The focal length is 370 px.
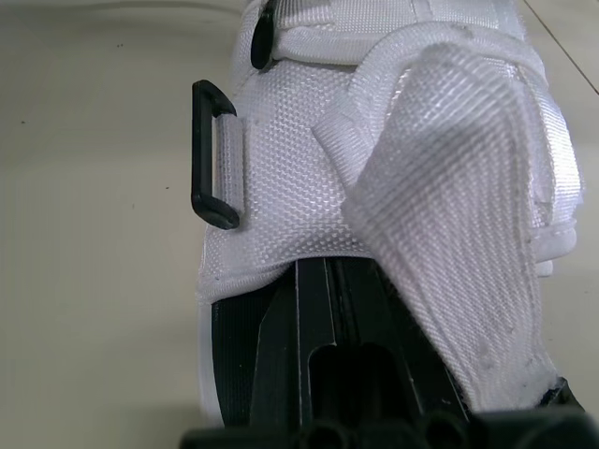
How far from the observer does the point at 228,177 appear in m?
0.09

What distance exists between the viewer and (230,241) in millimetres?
90

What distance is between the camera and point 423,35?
8.2cm

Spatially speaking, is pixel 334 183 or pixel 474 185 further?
pixel 334 183

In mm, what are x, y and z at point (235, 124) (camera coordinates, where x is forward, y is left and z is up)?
(96, 17, 27)

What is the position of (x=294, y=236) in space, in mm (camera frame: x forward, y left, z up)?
(79, 1, -2)

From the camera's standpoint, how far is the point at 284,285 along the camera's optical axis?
8.0cm

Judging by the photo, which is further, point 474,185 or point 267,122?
point 267,122

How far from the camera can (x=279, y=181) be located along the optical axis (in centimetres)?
8.6

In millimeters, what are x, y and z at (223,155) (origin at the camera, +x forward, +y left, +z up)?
(89, 19, 17)

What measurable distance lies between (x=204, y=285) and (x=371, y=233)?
0.05 meters

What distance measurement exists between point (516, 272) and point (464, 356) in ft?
0.06

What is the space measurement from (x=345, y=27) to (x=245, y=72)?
31 millimetres

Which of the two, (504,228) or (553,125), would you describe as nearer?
(504,228)

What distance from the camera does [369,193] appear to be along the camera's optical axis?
61 mm

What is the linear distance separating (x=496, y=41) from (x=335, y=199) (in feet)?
0.20

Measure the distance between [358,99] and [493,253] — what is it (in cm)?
4.2

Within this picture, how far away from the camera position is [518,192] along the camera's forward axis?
0.06 m

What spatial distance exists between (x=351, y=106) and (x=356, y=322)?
47 millimetres

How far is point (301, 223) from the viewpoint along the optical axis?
79mm

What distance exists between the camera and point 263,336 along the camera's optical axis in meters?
0.07
